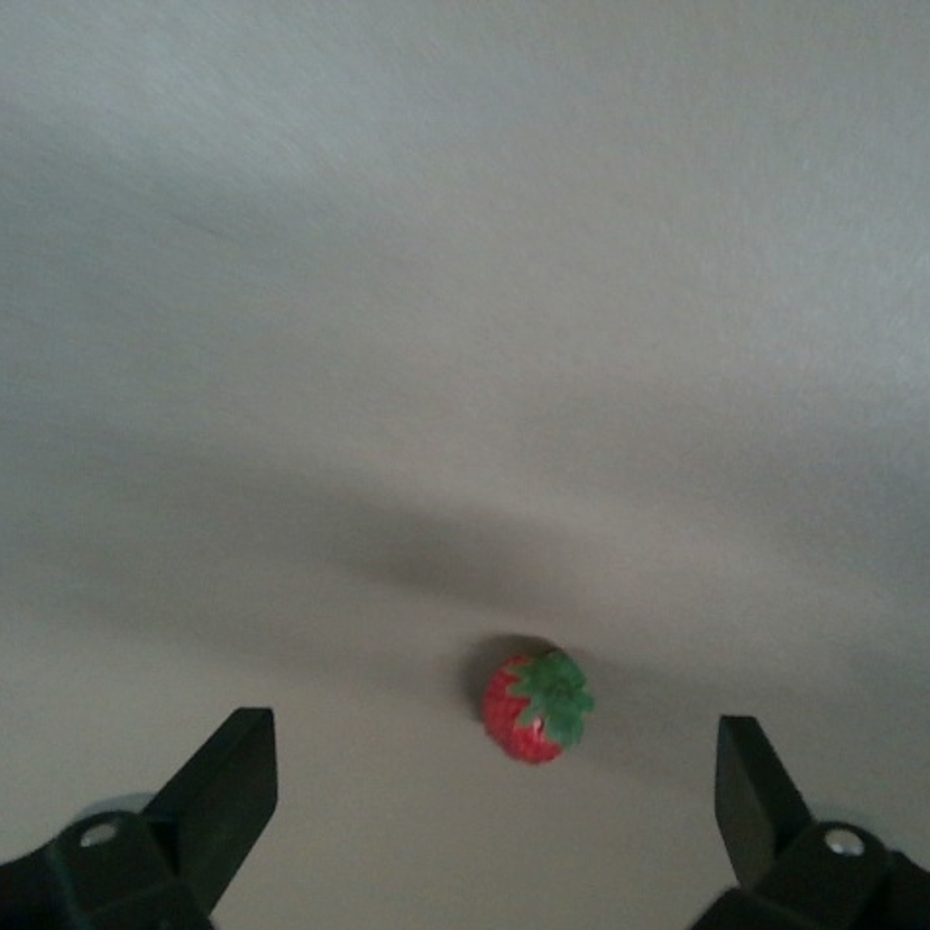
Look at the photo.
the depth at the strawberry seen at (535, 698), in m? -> ~0.220 metres
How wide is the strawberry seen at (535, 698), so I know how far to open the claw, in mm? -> ~32 millimetres
